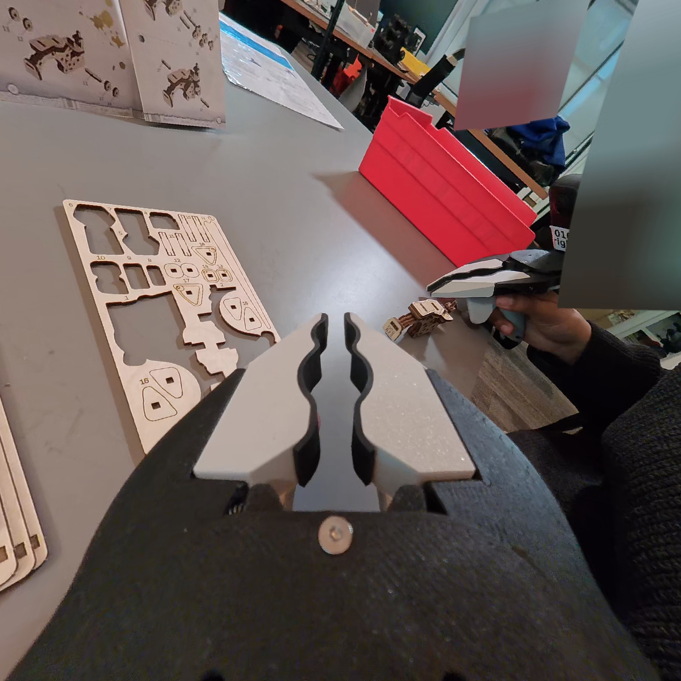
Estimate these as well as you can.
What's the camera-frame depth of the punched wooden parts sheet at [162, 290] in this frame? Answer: 6.8 inches
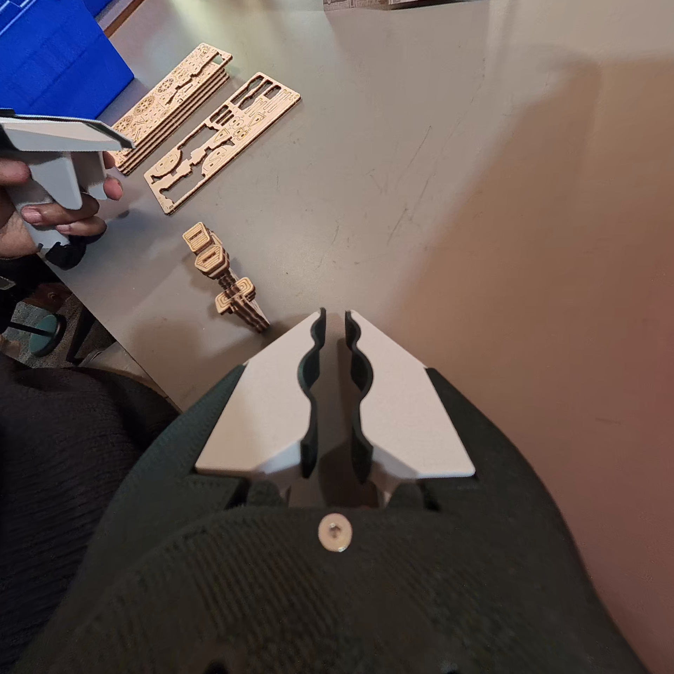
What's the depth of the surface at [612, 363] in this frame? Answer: 4.6 inches
